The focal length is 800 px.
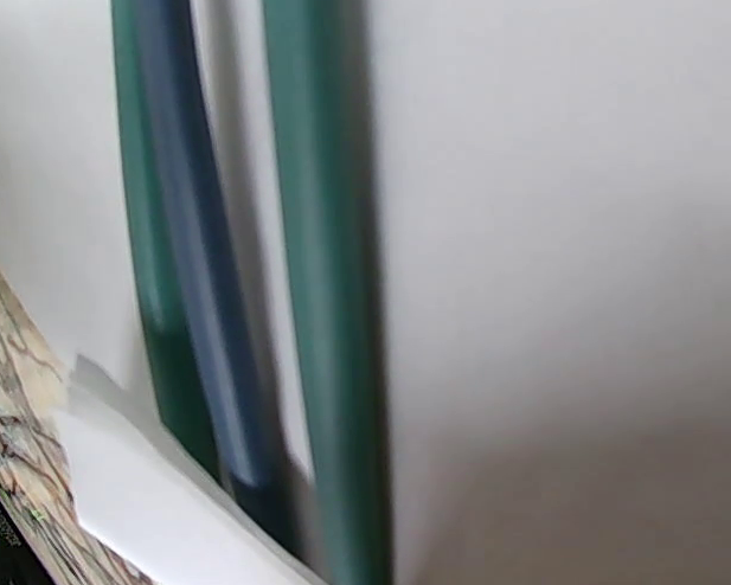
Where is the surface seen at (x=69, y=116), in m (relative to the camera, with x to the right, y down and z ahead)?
(-0.049, -0.028, 0.123)

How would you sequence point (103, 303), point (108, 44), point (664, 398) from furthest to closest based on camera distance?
point (103, 303) → point (108, 44) → point (664, 398)

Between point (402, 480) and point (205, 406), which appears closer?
point (402, 480)

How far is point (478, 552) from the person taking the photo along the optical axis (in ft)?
0.248

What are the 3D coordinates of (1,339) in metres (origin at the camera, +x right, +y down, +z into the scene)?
(-0.117, 0.017, 0.238)

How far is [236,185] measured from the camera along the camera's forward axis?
0.276 ft

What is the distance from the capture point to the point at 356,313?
74 mm

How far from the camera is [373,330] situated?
0.075 meters

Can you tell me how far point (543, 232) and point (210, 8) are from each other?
0.143 ft

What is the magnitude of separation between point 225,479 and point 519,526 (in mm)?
47

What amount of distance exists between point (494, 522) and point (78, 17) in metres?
0.091

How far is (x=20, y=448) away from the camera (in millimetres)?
282

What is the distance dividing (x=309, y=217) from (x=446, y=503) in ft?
0.101

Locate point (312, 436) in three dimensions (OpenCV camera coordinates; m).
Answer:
(-0.006, 0.015, 0.083)

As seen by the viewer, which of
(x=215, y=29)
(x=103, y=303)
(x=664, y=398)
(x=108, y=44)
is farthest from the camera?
(x=103, y=303)

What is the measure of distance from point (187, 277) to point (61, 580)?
308 mm

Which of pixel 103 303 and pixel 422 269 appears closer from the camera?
pixel 422 269

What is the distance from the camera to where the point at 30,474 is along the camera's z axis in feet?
0.933

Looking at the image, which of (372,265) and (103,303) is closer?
(372,265)

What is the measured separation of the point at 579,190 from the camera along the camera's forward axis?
53 millimetres

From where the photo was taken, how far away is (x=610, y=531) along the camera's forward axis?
2.41 inches

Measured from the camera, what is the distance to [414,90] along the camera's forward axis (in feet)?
0.199
